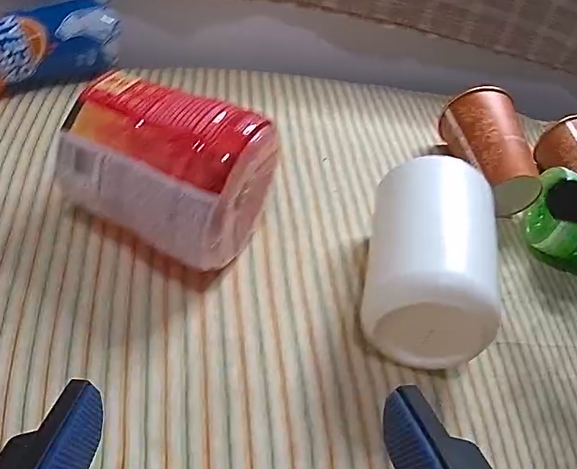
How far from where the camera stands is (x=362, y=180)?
34.1cm

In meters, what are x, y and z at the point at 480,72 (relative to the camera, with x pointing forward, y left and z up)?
(0.475, -0.208, 0.174)

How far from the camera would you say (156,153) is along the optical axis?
208 millimetres

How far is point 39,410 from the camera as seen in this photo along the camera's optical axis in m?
0.18

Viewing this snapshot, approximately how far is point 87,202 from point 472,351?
21.1 cm

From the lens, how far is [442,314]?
0.21m

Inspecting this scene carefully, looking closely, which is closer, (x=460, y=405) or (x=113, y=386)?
(x=113, y=386)

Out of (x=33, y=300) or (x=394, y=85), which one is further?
(x=394, y=85)

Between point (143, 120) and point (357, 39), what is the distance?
0.28m

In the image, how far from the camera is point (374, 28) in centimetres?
41.8

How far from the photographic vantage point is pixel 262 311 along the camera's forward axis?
249 millimetres

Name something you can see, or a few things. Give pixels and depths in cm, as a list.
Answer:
- white cup [430,259]: 21.2 cm
- blue-orange packet [36,46]: 29.7 cm

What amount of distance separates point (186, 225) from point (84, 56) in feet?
0.67

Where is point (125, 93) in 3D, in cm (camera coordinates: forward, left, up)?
(22.2, 7.8, 7.0)

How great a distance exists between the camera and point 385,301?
0.22 meters

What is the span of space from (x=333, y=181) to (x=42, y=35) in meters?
0.23

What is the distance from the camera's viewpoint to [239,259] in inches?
10.54

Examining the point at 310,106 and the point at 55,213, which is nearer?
the point at 55,213
